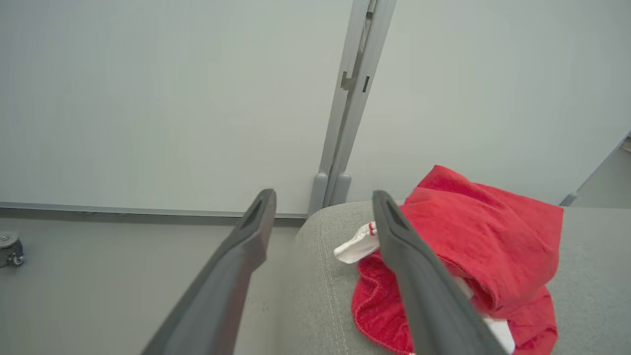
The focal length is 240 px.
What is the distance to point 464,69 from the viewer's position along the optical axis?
55.6 cm

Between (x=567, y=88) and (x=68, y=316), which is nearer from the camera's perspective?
(x=68, y=316)

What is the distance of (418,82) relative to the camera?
0.564 m

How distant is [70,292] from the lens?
1.755ft

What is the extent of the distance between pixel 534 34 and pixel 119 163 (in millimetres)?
1033

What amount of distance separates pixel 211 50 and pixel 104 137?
33.3 centimetres

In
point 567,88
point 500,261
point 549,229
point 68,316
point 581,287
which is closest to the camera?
point 500,261

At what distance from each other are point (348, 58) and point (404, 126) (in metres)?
0.228

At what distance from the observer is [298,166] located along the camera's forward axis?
26.15 inches

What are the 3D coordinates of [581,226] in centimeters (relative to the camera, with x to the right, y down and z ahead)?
(49.8, 5.9, 43.2)

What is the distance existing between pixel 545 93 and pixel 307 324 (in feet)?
2.684

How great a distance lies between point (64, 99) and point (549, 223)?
2.733 ft

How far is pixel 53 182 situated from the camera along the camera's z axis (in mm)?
590

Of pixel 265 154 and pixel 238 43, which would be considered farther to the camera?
pixel 265 154

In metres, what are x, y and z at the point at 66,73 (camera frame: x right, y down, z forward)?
(-0.510, -0.246, 0.455)

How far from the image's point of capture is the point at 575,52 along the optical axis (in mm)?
552

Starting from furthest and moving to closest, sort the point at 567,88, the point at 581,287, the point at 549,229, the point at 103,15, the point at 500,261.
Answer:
the point at 567,88, the point at 103,15, the point at 581,287, the point at 549,229, the point at 500,261

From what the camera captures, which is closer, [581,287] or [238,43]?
[581,287]

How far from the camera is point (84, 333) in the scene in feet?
1.571

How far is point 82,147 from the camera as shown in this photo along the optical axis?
54.9 cm

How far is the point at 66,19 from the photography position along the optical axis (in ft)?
1.324

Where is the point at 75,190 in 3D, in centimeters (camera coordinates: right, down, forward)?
(-64.5, -1.3, 61.1)

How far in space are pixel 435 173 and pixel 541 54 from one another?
562mm
